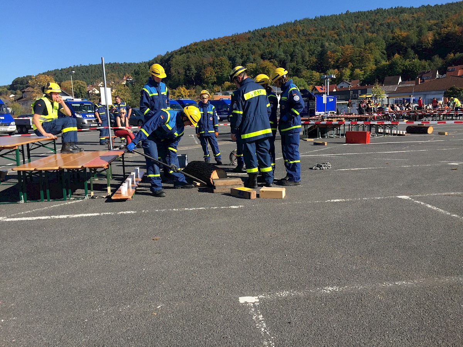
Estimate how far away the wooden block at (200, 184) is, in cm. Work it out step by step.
Opposite edges: (192, 183), (206, 186)
True span ~ 29.6 cm
Span in pixels = sqrt((206 - 192)**2 + (186 - 183)**2) = 14 px
Focal length ~ 360 px
Distance from the camera = focal length * true span / span in pixels = 360 * 29.6 / 14 = 761.1 cm
